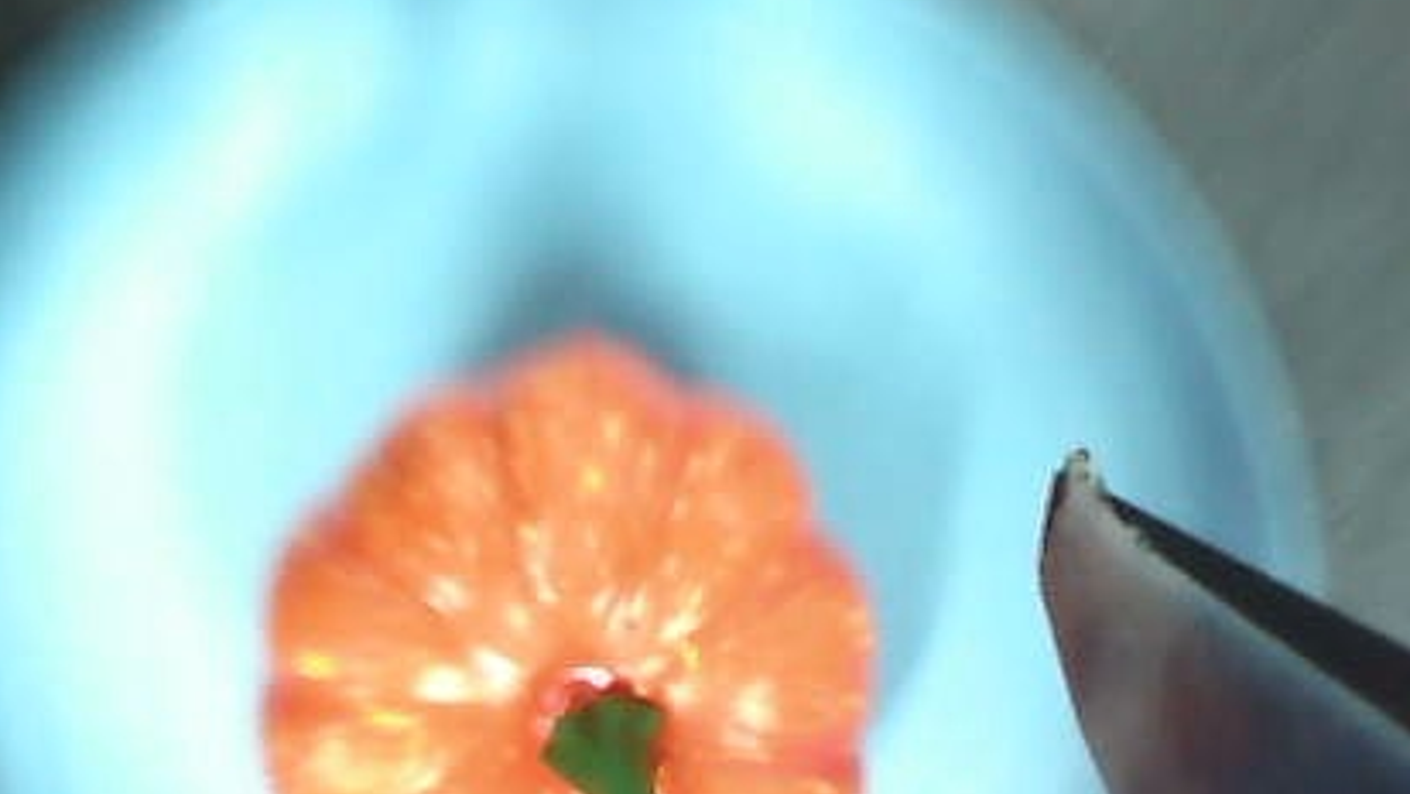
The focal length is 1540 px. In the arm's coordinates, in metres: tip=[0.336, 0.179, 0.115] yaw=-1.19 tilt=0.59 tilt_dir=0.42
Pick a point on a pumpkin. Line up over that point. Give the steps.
Pumpkin: pixel (576, 648)
Going straight down, the gripper lands at: (516, 521)
Offset right in the picture: about 0.006 m
Offset up in the picture: about -0.013 m
Picture right, in the arm's axes = (cos(yaw), sin(yaw)) = (cos(-1.19), sin(-1.19)) = (0.372, -0.928)
Picture up, in the arm's axes = (-sin(yaw), cos(yaw)) = (0.928, 0.372)
Move = offset right * picture right + offset up * picture up = 0.006 * (0.372, -0.928) + (-0.013) * (0.928, 0.372) = (-0.010, -0.010) m
Target = tip + move = (0.336, 0.179) + (-0.010, -0.010) = (0.326, 0.169) m
Length of the move = sqrt((-0.010)^2 + (-0.010)^2) = 0.014 m
Lined up to begin with (within 0.02 m)? 0.014 < 0.02, so yes
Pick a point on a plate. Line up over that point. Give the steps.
Plate: pixel (997, 289)
Going straight down, the gripper lands at: (516, 521)
Offset right in the picture: about 0.070 m
Offset up in the picture: about 0.035 m
Picture right, in the arm's axes = (cos(yaw), sin(yaw)) = (cos(-1.19), sin(-1.19)) = (0.372, -0.928)
Picture up, in the arm's axes = (-sin(yaw), cos(yaw)) = (0.928, 0.372)
Move = offset right * picture right + offset up * picture up = 0.070 * (0.372, -0.928) + 0.035 * (0.928, 0.372) = (0.059, -0.052) m
Target = tip + move = (0.336, 0.179) + (0.059, -0.052) = (0.395, 0.127) m
Length of the move = sqrt(0.059^2 + (-0.052)^2) = 0.079 m
Lined up to begin with (within 0.02 m)? 0.079 >= 0.02, so no
